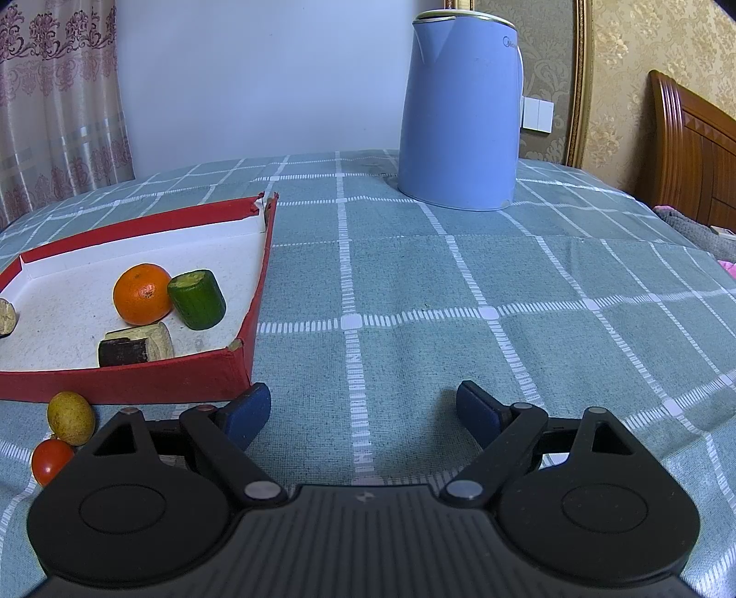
The spot at (138, 247): how much farther than the checked green tablecloth at pixel (414, 286) (centimetres)?
Answer: 4.0 centimetres
Guess how far the blue kettle at pixel (460, 110) is from the lens. Measure in centimetres.
Answer: 30.4 centimetres
In this picture, how far from the camera is the tray at pixel (137, 381) (centimetres)?
Answer: 13.4 centimetres
Distance of the spot at (83, 370) from the lens (centimetres)?
Answer: 12.4 centimetres
Distance from camera: which is greater, the spot at (279, 434) or the spot at (108, 183)?
Answer: the spot at (108, 183)
what is distance of the spot at (241, 182) to the camera
Measure in centimetres.
Answer: 44.5 centimetres
Compute the depth of the spot at (353, 155) in camera coordinates. Measure in centimetres.
Answer: 56.3 centimetres
The spot at (194, 343) — depth (centimetres)?
Answer: 18.8 centimetres
